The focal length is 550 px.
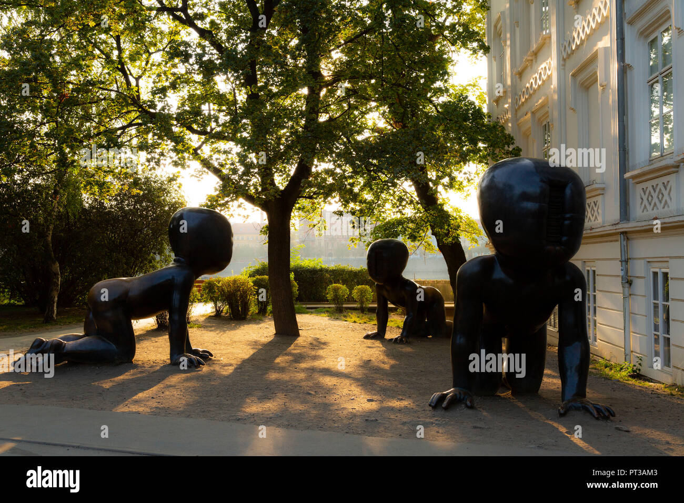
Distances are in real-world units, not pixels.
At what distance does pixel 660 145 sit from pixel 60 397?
8.85 metres

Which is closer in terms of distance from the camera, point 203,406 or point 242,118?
point 203,406

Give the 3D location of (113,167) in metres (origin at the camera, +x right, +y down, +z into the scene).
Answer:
(-5.48, -2.03, 13.16)

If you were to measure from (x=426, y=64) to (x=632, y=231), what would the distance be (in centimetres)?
514

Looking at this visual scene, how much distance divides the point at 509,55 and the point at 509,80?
70 centimetres

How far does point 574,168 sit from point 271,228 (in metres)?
6.60

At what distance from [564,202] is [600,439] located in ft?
6.97

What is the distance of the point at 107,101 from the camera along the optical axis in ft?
39.2

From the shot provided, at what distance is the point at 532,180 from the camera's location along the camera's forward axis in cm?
509

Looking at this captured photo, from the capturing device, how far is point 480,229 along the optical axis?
14.5 meters

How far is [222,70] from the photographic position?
10.3m

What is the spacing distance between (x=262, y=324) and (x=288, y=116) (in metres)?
7.23

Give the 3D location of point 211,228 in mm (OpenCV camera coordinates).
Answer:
(-2094, -375, 8766)

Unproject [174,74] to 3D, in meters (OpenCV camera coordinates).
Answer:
(-3.43, -3.64, 11.24)

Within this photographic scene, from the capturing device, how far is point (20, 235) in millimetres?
16297

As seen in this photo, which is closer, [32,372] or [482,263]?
[482,263]

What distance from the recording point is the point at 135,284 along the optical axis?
8477 mm

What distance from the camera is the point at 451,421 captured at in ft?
17.6

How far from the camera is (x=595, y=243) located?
10.2 m

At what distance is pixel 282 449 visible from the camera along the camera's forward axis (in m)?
4.39
